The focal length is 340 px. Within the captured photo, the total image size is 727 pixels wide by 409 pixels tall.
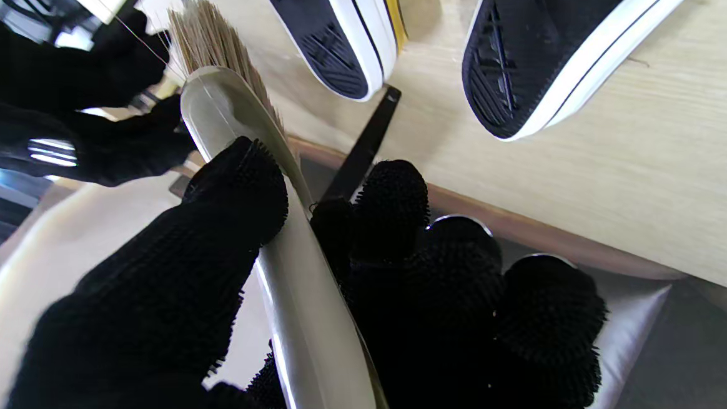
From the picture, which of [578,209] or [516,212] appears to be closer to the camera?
[578,209]

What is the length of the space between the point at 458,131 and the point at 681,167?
6.87 inches

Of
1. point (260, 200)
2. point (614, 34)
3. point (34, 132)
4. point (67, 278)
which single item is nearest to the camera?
point (260, 200)

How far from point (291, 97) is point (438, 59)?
313 mm

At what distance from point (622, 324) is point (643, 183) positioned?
184 mm

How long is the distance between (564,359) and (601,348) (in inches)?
14.79

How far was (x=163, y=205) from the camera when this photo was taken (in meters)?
0.661

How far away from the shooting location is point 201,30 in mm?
135

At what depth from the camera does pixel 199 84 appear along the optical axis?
4.85 inches

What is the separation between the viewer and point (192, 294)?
6.1cm

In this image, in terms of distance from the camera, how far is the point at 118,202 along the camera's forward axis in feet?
2.264

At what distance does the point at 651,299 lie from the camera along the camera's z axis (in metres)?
0.371

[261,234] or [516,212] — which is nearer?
[261,234]

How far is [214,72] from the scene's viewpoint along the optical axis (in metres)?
0.124

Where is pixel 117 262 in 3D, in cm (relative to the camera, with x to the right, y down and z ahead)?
(-4.4, 1.0, 5.9)

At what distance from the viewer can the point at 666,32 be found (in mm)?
175

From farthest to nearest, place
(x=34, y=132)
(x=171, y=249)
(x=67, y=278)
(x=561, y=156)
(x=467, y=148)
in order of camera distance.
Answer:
1. (x=67, y=278)
2. (x=467, y=148)
3. (x=561, y=156)
4. (x=34, y=132)
5. (x=171, y=249)

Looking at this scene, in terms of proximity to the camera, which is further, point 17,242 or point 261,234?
point 17,242

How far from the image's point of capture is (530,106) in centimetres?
16.4

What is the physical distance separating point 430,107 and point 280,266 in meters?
0.297

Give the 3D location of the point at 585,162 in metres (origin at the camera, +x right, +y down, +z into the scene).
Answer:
(0.183, -0.034, 0.291)

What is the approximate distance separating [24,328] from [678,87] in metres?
0.961

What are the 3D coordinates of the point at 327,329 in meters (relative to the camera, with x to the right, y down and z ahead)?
(-0.009, 0.030, 0.081)
